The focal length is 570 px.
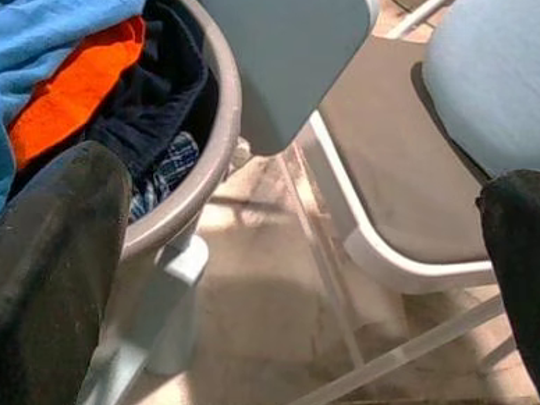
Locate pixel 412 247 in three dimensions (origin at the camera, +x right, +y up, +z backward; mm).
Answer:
(147, -46, -583)

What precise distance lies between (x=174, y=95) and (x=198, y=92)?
0.020 meters

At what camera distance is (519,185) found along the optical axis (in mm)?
95

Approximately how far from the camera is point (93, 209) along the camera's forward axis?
8.1cm

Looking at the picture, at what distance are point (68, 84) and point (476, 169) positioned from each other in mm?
566

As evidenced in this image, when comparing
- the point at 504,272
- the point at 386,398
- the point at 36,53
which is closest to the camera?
the point at 504,272

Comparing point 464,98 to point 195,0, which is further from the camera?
point 464,98

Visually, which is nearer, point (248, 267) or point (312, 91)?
point (312, 91)

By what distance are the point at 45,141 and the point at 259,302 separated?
0.748 metres

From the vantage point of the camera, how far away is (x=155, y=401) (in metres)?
0.848

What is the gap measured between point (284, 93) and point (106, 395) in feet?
1.121

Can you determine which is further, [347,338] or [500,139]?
[347,338]

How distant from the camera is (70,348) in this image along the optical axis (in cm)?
7.7

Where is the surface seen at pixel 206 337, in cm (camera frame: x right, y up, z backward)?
(-10.1, -21.6, -91.5)

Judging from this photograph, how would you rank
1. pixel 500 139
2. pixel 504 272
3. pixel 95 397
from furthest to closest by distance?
pixel 500 139
pixel 95 397
pixel 504 272

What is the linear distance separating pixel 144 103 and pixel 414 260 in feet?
1.140

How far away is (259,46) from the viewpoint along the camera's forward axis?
44.5 centimetres

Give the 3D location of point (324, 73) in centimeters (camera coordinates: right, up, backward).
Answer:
(4.4, 10.2, -44.1)

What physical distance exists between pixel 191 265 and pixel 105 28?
406 mm

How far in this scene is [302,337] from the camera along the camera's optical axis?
0.955 metres

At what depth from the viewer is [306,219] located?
3.551 feet

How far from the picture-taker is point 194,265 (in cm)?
67.1

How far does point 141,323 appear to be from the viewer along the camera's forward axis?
0.604 m
